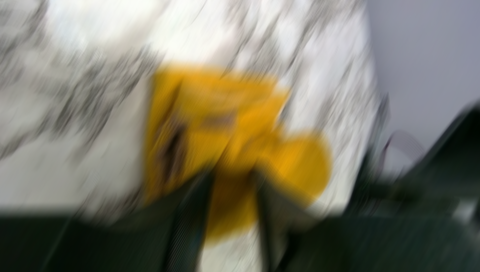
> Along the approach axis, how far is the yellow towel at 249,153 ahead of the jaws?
0.7 centimeters.
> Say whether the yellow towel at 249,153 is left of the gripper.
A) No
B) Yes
A
